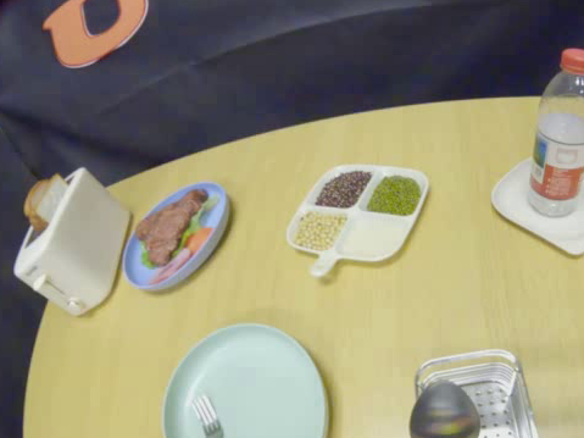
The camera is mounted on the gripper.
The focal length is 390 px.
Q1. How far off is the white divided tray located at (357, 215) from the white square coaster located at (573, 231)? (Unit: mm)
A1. 253 millimetres

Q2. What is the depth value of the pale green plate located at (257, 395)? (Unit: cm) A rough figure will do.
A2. 36 centimetres

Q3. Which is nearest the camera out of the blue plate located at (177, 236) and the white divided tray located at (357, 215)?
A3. the white divided tray

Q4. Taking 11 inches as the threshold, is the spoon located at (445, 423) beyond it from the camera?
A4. no

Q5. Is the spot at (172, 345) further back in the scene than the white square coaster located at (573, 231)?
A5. yes

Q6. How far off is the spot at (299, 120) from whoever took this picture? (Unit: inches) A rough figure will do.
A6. 34 inches

